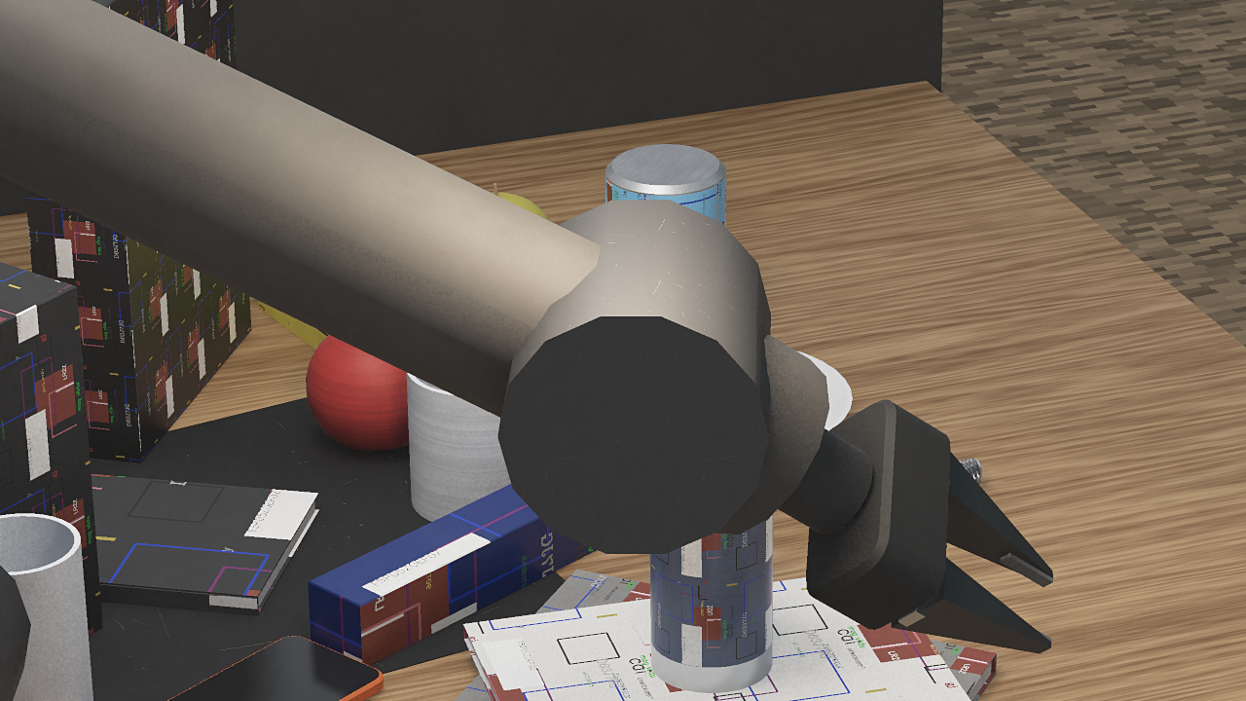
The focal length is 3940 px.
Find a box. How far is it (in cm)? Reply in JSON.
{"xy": [435, 576], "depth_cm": 209.2}
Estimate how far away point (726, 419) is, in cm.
159.0
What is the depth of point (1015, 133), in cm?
453.9
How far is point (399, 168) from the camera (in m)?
1.626
